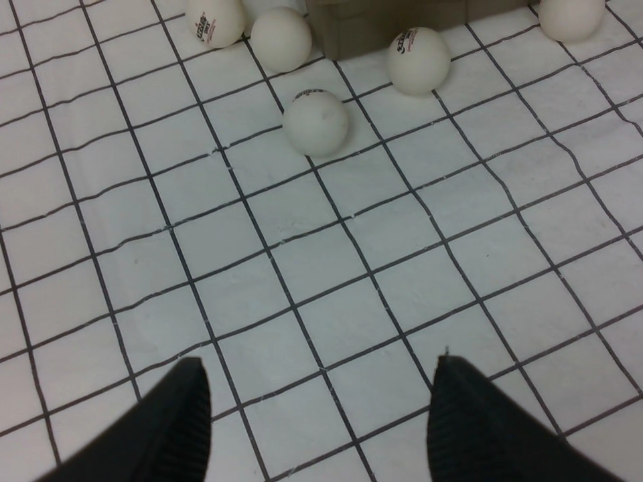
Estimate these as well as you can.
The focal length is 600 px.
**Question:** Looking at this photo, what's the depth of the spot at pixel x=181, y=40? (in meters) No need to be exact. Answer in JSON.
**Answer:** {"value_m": 0.43}

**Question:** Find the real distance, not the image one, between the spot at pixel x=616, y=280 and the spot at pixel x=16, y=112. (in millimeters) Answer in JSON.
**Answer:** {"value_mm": 389}

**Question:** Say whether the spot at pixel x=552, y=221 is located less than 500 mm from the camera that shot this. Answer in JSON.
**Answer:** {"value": true}

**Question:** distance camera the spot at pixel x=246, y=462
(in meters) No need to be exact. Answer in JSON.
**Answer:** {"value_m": 0.30}

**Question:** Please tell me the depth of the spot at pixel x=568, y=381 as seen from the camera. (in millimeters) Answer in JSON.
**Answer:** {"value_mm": 320}

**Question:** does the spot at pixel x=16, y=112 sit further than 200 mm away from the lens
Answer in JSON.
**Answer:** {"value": true}

